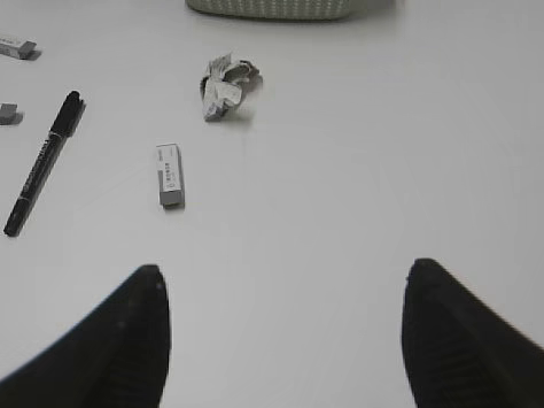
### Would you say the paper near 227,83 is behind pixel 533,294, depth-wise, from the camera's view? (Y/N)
Y

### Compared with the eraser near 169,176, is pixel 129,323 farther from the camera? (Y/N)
N

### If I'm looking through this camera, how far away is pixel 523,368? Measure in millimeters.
79 mm

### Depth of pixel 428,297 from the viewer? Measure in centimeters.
10.3 cm

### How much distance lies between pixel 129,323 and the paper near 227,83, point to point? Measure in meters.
0.382 m

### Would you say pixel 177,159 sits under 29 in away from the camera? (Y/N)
Y

